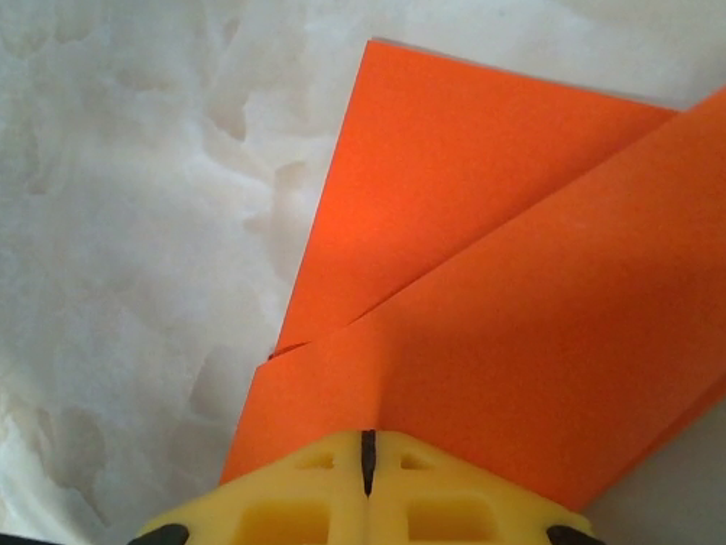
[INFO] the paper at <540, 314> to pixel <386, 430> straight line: 0.033 metres
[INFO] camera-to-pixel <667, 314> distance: 0.068 metres
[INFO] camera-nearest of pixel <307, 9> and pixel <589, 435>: pixel <589, 435>
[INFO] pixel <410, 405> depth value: 0.091 metres
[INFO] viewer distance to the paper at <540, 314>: 0.077 metres
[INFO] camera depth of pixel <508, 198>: 0.080 metres
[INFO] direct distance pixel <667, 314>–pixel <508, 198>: 0.025 metres
